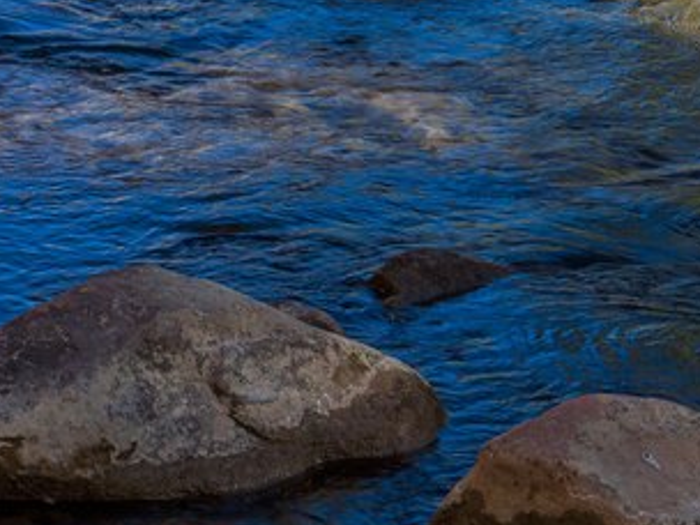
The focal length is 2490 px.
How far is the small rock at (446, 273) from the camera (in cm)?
599.6
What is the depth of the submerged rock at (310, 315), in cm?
552.0
